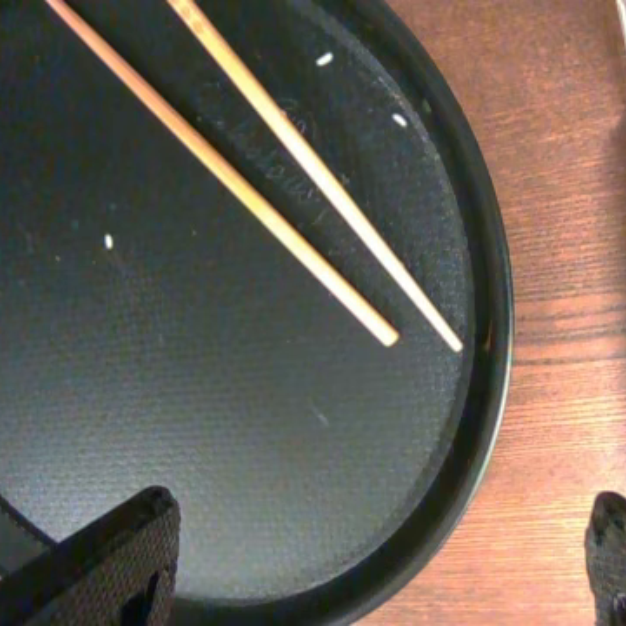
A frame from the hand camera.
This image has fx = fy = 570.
Tell me whether the black tray at pixel (80, 372) sits left of the fingers.
Answer: Yep
Can you tell how far the black tray at pixel (80, 372) is from the camera? Roughly is fine. Tell me briefly.
Answer: The depth of the black tray at pixel (80, 372) is 12 inches.
